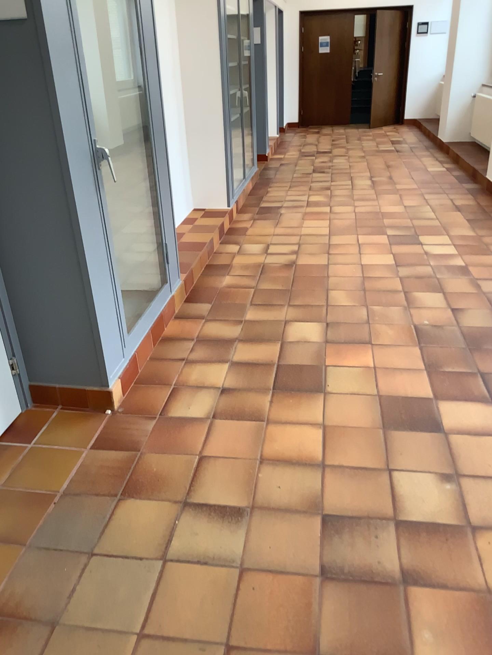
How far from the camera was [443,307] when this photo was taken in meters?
3.41

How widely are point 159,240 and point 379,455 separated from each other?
6.46ft

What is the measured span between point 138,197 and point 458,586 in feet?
8.28

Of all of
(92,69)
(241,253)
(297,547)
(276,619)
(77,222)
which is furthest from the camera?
(241,253)

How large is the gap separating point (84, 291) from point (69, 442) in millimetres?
642

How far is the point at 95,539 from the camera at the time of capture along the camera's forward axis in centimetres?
183

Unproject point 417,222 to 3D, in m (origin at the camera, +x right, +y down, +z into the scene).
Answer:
(1.58, -0.90, 4.97)

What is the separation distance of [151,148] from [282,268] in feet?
4.51

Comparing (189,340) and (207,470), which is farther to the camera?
(189,340)

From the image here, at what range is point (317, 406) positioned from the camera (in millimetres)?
2482

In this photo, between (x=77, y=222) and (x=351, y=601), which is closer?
(x=351, y=601)

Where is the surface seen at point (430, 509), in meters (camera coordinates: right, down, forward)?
(0.65, 0.66, 1.90)

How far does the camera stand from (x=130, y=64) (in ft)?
9.53

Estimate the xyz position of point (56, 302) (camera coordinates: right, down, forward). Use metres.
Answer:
(-0.81, -0.08, 2.33)

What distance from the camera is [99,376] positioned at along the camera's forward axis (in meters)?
2.46

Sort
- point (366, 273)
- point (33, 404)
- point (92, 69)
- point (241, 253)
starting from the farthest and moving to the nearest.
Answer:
point (241, 253), point (366, 273), point (92, 69), point (33, 404)

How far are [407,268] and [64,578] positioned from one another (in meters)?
3.14

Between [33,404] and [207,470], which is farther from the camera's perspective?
[33,404]

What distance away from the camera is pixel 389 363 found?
111 inches

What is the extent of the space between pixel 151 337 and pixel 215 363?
0.46 meters

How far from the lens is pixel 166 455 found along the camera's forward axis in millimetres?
2213

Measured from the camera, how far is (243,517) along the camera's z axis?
6.22ft

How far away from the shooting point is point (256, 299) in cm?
360
